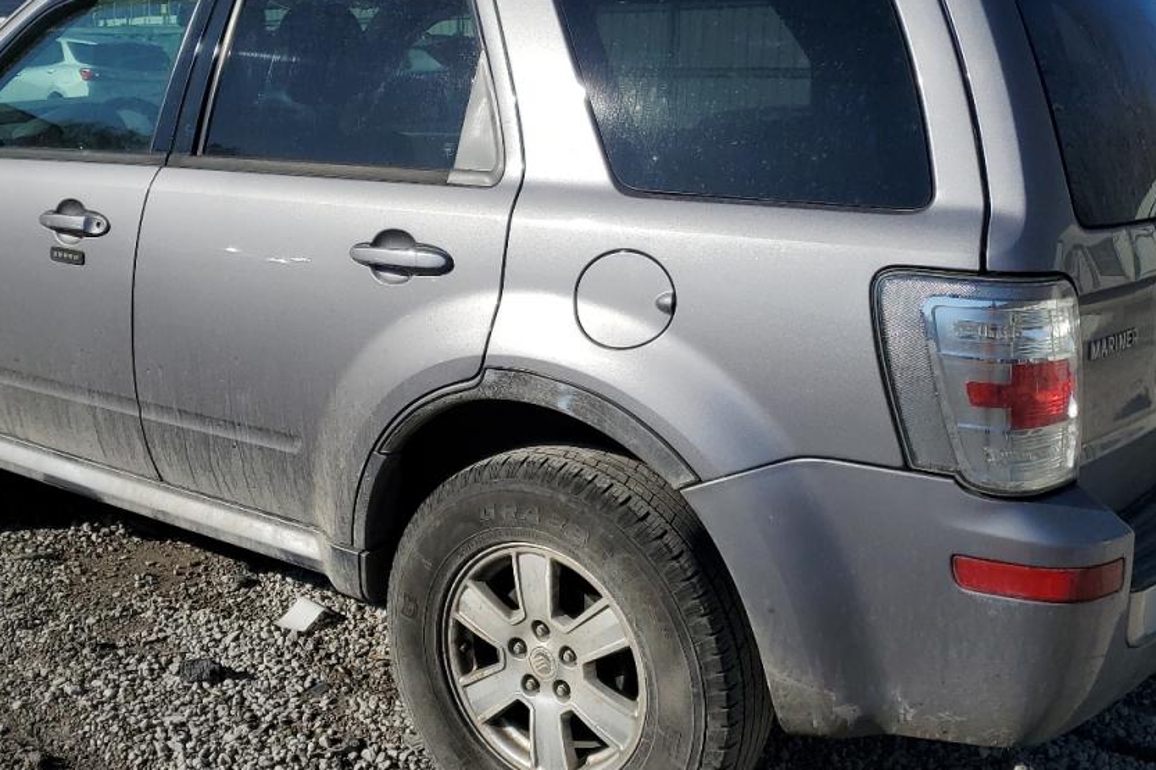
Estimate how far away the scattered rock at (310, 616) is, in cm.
410.9
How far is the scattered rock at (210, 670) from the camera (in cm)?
376.6
